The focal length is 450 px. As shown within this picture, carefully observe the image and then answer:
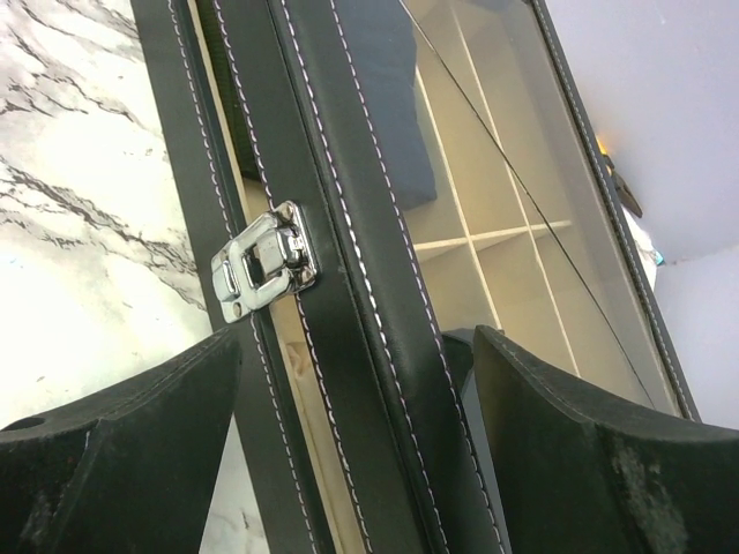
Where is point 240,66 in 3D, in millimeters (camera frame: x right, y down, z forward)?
(-44, -71, 150)

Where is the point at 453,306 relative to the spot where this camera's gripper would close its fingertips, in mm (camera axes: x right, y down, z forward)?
(51, -5, 103)

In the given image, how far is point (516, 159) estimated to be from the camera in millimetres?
332

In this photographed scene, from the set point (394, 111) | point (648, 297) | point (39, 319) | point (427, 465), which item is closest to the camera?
point (427, 465)

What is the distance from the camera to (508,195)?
0.28 m

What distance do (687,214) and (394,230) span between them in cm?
47.5

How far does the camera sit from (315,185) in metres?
0.13

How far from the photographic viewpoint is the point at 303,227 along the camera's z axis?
0.13 metres

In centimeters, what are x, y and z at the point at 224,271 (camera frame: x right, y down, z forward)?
(-5.2, -0.3, 15.9)

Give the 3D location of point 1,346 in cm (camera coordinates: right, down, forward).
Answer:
(-12.6, 2.3, 15.2)

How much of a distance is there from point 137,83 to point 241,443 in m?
0.17

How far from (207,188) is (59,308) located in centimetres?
6.9

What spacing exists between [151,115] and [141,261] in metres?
0.07

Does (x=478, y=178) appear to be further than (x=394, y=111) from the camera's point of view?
Yes

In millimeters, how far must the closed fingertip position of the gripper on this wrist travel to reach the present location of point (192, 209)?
95

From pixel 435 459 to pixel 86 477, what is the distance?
8.4 cm

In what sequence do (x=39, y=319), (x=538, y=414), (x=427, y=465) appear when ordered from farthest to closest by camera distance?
(x=39, y=319), (x=427, y=465), (x=538, y=414)

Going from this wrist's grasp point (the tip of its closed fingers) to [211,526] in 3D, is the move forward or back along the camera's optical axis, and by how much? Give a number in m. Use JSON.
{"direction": "forward", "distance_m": 0.025}

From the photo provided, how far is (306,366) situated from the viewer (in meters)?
0.15

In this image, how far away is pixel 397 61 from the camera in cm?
24.0

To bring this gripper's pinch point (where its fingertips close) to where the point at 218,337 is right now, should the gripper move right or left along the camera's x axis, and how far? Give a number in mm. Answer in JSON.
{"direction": "left", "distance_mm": 40}

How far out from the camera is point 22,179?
168 mm

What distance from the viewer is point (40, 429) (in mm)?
72

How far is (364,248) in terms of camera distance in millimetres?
129

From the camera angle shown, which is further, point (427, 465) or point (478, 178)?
point (478, 178)

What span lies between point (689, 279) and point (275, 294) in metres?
0.51

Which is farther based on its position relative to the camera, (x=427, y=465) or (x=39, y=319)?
(x=39, y=319)
